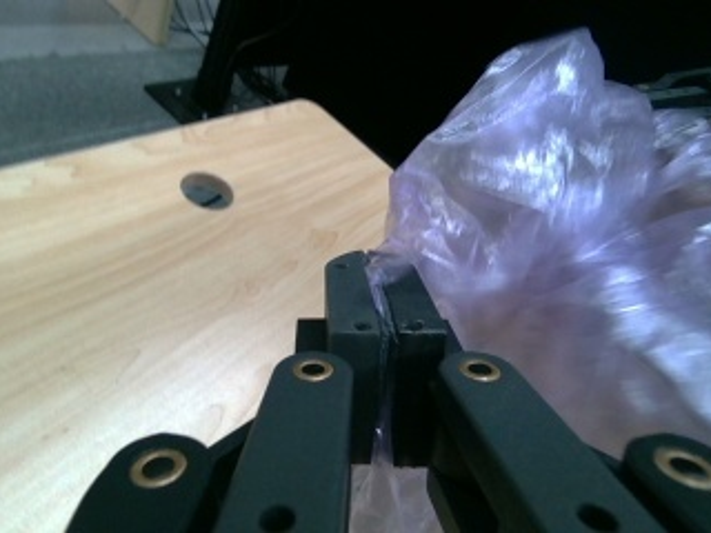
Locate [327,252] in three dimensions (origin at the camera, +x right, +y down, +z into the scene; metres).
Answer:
(-0.027, -0.014, 0.456)

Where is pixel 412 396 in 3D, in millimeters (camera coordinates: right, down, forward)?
(9, 22, 83)

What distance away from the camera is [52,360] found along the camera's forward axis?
0.279 metres

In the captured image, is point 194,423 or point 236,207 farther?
point 236,207

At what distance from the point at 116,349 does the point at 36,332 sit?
48 mm

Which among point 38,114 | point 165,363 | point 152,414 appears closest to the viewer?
point 152,414

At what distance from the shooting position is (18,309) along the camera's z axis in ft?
0.946

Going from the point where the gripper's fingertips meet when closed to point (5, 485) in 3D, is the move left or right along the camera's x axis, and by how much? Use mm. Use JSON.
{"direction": "left", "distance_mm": 180}

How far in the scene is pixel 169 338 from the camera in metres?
0.324

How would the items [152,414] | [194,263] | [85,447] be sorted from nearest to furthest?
[85,447] → [152,414] → [194,263]

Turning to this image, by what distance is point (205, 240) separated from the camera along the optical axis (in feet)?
1.299

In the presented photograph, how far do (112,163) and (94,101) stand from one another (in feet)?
4.108

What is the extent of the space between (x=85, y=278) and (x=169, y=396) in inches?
4.16

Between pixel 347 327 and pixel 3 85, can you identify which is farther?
pixel 3 85

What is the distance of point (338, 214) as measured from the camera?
502 millimetres

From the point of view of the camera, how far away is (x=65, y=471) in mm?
247

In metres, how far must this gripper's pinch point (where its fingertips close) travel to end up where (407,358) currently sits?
0.033

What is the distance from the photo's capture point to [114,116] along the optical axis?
55.87 inches

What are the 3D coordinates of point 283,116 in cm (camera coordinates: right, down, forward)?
(-8.8, -18.2, 57.9)

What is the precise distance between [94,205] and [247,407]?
202 millimetres

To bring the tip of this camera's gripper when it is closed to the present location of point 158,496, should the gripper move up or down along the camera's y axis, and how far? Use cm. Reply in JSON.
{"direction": "down", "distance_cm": 1.8}

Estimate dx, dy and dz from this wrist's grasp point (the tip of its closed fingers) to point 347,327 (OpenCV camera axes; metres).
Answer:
(-0.004, 0.004, -0.030)

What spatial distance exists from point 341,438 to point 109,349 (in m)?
0.291

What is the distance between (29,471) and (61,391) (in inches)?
1.82

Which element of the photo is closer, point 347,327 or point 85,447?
point 347,327

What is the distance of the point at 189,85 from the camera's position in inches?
65.45

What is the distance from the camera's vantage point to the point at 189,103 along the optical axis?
62.81 inches
